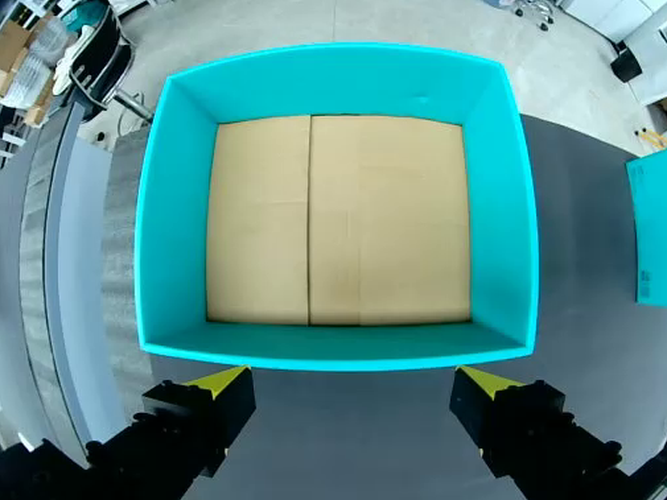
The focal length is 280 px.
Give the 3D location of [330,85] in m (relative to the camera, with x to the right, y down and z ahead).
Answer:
(-0.006, -0.193, 0.286)

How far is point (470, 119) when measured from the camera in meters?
0.306

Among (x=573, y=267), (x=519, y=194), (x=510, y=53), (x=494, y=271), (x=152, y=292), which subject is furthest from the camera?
(x=510, y=53)

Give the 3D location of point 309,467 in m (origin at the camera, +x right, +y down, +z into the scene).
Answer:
(-0.044, 0.331, 0.331)

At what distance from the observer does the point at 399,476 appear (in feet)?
1.049

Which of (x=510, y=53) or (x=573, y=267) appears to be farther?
(x=510, y=53)

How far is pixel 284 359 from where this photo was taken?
208 millimetres

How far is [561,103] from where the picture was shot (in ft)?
3.581

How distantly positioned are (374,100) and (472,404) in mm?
340

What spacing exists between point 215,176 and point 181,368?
289mm

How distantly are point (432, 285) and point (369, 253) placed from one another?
0.089 metres

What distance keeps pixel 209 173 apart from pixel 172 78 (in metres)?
0.150

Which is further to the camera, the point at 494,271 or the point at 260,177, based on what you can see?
the point at 260,177

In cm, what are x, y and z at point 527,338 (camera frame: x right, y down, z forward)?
(17.0, 7.6, 19.3)

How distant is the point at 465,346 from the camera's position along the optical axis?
0.220 meters

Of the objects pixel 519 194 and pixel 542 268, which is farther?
pixel 542 268

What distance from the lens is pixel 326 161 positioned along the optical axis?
13.78 inches

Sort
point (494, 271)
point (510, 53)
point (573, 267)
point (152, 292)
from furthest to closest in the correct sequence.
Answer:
point (510, 53)
point (573, 267)
point (494, 271)
point (152, 292)

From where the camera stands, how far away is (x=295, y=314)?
33.7 cm

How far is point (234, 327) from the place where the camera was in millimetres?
314

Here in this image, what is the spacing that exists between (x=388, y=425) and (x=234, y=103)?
0.482 meters

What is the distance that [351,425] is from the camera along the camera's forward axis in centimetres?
33.1

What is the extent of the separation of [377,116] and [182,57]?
167.5 centimetres
